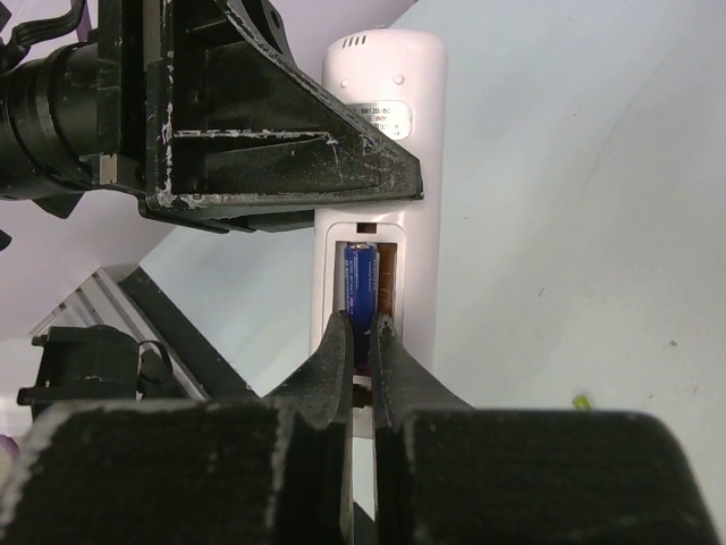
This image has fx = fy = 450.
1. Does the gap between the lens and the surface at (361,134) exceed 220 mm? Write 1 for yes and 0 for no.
0
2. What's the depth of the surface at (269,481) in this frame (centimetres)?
Looks like 3.2 cm.
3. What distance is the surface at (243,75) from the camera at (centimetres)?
Roughly 15.0 cm from the viewpoint.
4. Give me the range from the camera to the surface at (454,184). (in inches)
It's 19.4 in away.
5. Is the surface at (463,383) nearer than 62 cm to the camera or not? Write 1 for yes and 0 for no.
1
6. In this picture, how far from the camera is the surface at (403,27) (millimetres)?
Estimated at 709 mm.
